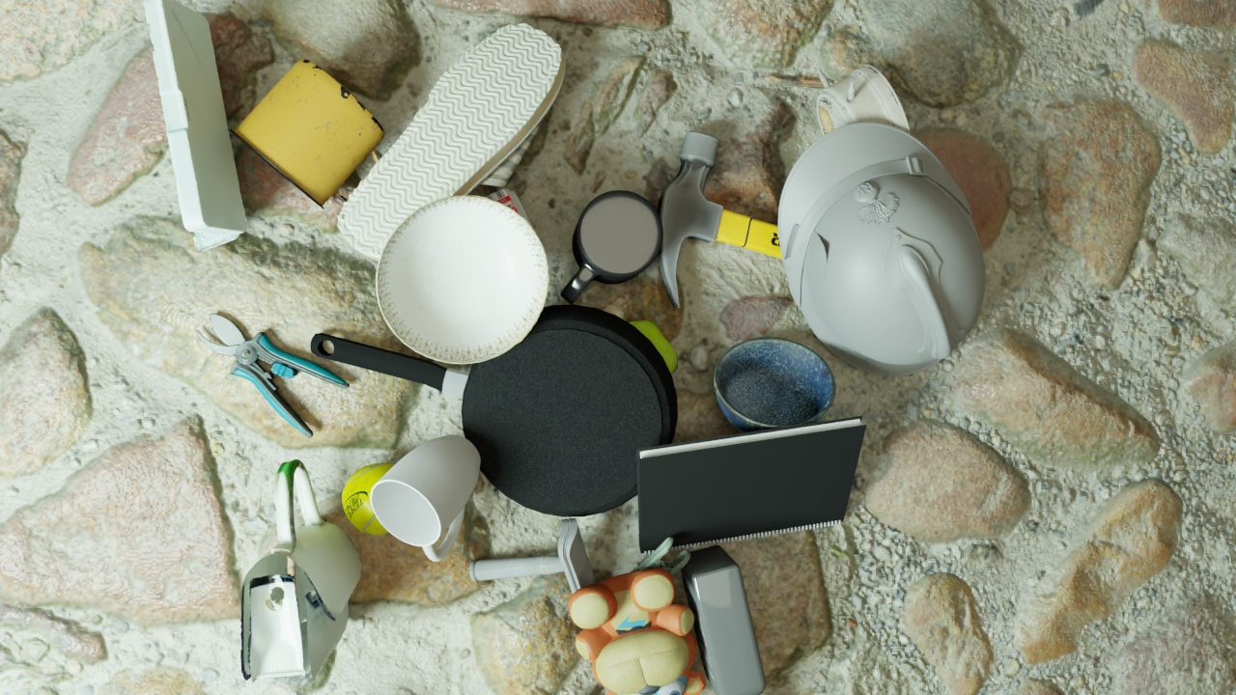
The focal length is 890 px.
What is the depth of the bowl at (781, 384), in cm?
85.4
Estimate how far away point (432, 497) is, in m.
0.761
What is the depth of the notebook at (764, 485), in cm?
83.4
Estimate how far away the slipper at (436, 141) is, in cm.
81.9
